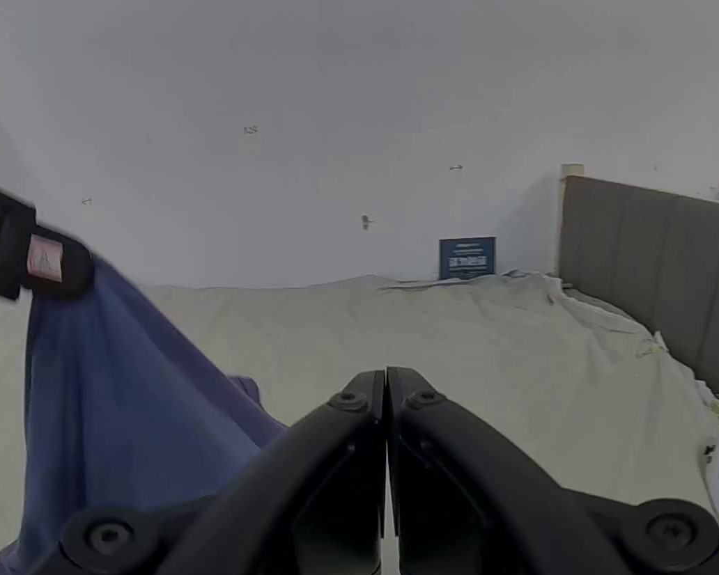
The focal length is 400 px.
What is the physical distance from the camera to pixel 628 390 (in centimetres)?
52.6

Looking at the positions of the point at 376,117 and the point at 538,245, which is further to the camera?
the point at 538,245

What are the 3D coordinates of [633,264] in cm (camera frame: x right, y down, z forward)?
(55.9, -2.1, 68.7)

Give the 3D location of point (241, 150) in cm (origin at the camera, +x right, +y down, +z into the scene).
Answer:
(-36.1, -39.8, 110.5)

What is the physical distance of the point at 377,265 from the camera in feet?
3.973

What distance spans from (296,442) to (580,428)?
0.546 metres

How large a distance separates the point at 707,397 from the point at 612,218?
1.562 feet

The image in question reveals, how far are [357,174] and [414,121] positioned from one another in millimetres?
230

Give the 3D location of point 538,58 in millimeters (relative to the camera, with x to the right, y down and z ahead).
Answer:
(548, -680, 976)

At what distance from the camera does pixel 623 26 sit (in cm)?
90.8

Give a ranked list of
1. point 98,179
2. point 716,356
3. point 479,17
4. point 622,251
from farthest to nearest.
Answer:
point 98,179 → point 479,17 → point 622,251 → point 716,356

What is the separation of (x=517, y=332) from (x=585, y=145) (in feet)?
2.388

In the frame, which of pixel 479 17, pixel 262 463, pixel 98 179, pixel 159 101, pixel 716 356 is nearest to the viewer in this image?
pixel 262 463

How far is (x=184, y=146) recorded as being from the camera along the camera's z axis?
1.106 metres

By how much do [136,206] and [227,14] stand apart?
0.682 m

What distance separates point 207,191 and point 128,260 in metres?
0.402

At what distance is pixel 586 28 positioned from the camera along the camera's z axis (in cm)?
92.7

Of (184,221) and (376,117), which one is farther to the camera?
(184,221)

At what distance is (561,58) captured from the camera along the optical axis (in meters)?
0.970

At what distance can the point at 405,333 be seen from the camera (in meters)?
0.835

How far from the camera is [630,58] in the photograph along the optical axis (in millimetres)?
948

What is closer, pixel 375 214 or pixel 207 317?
pixel 207 317

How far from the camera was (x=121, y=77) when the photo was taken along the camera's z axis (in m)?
1.033
